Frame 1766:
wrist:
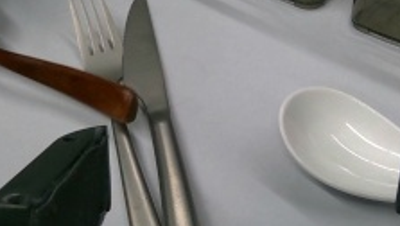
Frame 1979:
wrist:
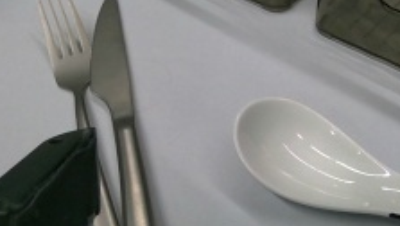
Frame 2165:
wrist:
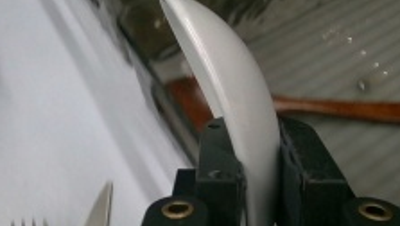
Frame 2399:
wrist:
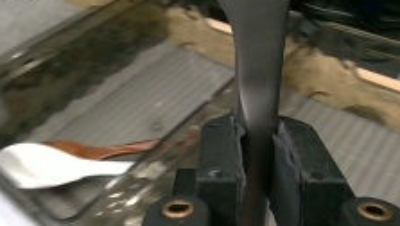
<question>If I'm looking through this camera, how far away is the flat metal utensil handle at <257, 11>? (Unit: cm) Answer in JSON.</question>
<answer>{"answer_cm": 8.7}</answer>
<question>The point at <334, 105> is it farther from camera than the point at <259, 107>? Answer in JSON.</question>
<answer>{"answer": true}</answer>
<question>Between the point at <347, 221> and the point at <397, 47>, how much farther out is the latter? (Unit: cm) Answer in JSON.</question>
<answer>{"answer_cm": 23.5}</answer>
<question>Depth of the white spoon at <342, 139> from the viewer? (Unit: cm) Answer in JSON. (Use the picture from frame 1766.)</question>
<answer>{"answer_cm": 14.9}</answer>
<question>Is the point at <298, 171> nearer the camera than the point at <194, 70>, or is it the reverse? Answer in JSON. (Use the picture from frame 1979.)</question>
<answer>{"answer": "point at <298, 171>"}</answer>
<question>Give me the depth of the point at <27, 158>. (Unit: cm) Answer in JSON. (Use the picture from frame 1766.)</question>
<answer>{"answer_cm": 18.0}</answer>
